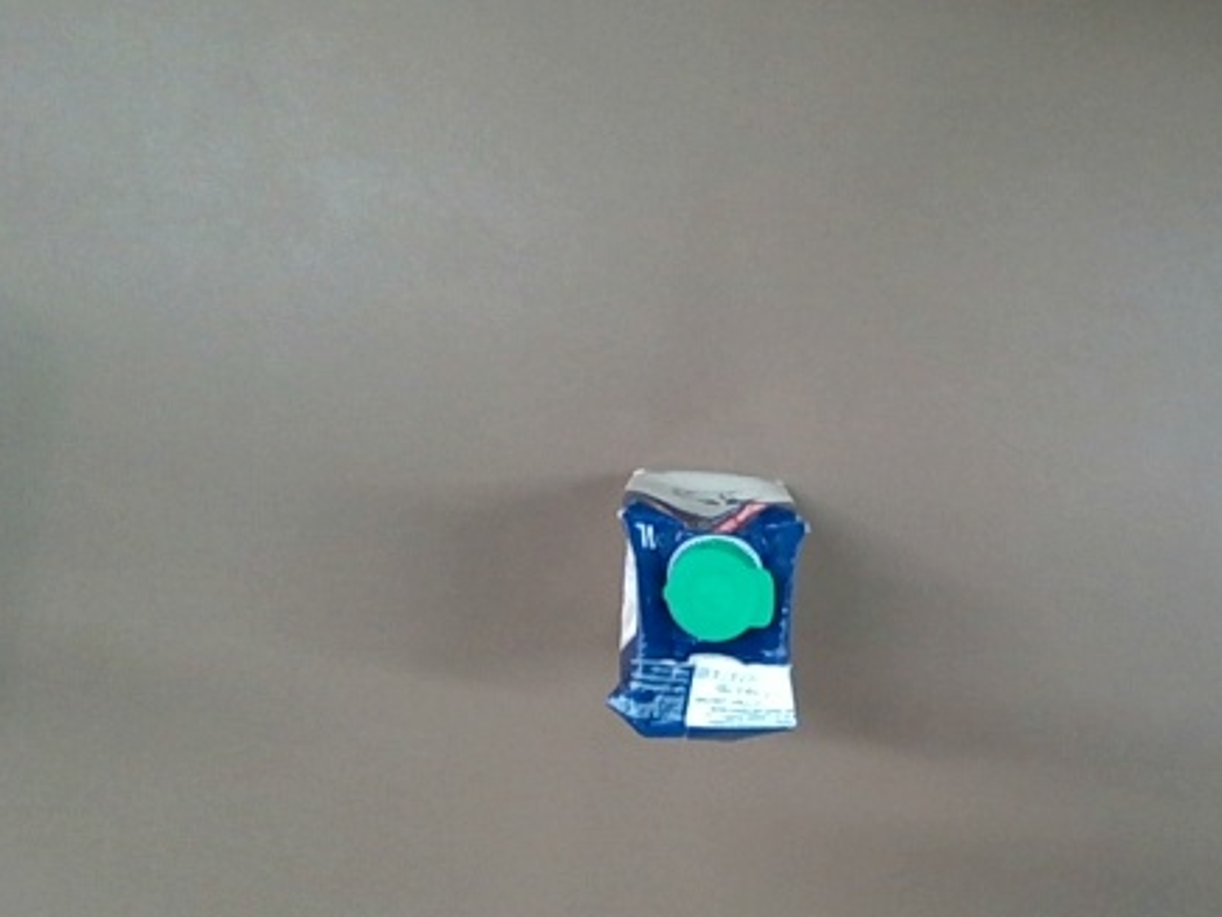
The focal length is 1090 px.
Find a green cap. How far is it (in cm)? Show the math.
Location: (713, 593)
Endpoints: (662, 590), (774, 590)
Span in the image = 774 − 662 = 112 px
Real span ≈ 3.5 cm
Depth = focal length × real span ÷ span in the image = 1090 × 3.5 ÷ 112 = 34.1 cm
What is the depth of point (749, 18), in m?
0.506
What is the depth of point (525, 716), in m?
0.554
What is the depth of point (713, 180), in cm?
51.6
